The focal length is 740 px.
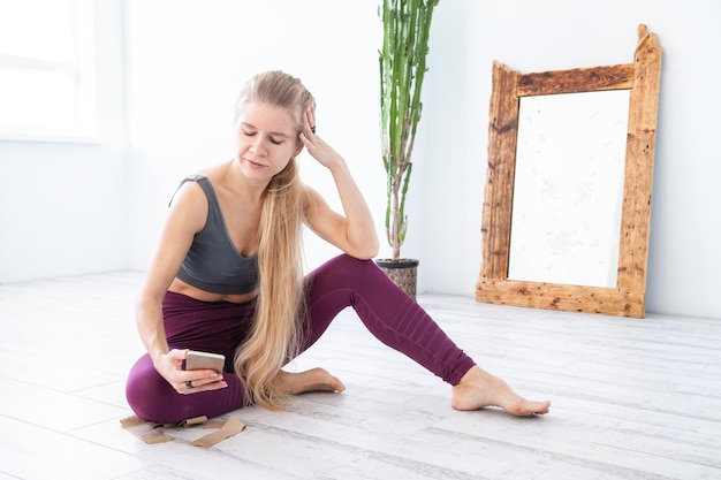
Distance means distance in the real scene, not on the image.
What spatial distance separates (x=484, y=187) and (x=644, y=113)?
0.85 m

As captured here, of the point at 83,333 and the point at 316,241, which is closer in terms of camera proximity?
the point at 83,333

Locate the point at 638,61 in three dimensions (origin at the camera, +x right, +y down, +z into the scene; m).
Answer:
(1.25, -0.80, 3.32)

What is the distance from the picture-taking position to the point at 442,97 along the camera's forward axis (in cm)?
391

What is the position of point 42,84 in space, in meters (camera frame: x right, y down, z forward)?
(-1.95, -0.95, 4.52)

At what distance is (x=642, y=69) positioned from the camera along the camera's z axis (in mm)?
3314

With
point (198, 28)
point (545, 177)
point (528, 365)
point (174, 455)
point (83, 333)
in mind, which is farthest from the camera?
point (198, 28)

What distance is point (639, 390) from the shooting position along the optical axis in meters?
2.12

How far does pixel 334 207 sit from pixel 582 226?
130 cm

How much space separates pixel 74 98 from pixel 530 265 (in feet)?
9.98

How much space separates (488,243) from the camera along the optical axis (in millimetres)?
3697

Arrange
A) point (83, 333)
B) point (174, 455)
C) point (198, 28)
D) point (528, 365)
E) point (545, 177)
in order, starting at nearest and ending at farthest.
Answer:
point (174, 455)
point (528, 365)
point (83, 333)
point (545, 177)
point (198, 28)

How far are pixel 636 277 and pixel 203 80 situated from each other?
9.13ft

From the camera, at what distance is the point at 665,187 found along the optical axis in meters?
3.35

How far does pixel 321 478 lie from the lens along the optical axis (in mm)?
1443

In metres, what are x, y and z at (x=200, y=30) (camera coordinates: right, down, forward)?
(-0.98, -1.28, 4.52)

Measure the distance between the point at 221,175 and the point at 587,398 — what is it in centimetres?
116

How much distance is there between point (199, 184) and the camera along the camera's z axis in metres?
1.74

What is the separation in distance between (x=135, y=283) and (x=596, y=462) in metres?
3.25

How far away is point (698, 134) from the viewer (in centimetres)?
328

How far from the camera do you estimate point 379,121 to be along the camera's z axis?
3773 mm

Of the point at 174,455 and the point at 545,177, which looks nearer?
the point at 174,455

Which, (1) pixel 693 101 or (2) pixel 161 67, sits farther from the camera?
(2) pixel 161 67
